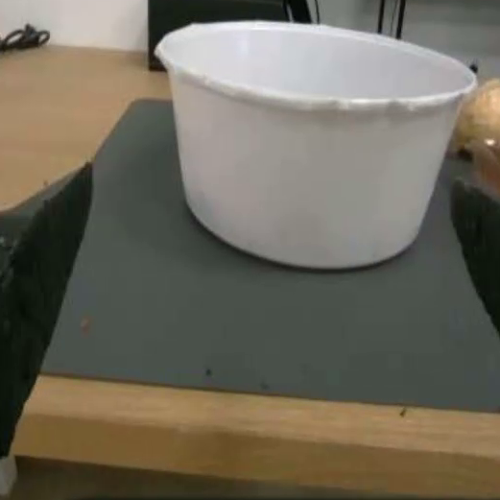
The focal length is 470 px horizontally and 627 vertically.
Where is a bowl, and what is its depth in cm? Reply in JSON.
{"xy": [316, 136], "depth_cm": 25.8}
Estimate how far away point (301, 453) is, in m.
0.21
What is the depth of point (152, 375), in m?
0.23
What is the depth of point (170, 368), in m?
0.23
